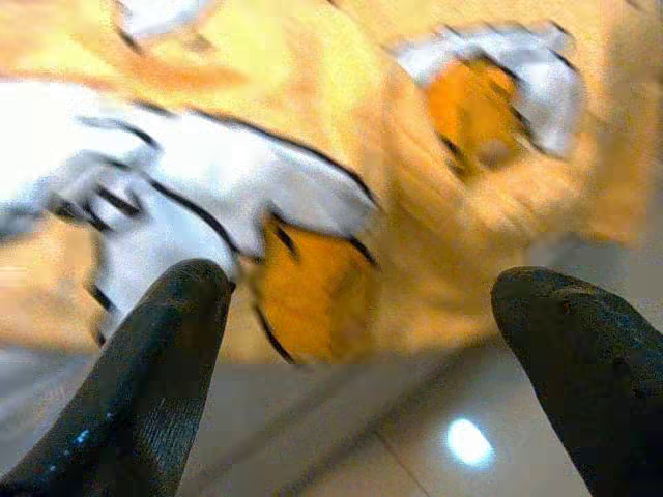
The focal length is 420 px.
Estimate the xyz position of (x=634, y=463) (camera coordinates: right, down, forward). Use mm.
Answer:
(45, 32, 62)

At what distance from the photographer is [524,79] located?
17.10 inches

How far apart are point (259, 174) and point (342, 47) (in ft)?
0.44

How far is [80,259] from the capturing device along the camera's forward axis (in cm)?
26.1

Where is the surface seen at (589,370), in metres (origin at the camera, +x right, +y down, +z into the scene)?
(0.043, 0.020, 0.070)

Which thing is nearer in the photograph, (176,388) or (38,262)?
(176,388)

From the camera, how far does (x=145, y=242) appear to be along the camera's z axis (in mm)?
273

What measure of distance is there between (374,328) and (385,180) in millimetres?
156

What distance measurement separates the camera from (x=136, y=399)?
0.06m

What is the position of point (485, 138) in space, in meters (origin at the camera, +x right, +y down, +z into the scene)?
(0.152, -0.107, 0.411)

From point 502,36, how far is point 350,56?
0.687 ft

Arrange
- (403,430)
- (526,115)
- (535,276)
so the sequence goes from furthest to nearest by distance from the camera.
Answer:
(403,430), (526,115), (535,276)

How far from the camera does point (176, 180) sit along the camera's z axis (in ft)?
0.94

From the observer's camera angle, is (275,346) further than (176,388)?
Yes

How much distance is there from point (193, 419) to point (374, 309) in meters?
0.34

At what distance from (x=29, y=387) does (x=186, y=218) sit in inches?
5.64

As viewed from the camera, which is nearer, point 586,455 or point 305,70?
point 586,455

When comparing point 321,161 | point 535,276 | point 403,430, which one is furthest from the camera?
point 403,430

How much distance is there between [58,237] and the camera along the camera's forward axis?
0.26m

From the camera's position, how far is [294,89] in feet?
1.05

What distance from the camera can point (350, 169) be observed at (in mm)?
315

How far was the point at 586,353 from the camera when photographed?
7.0 centimetres
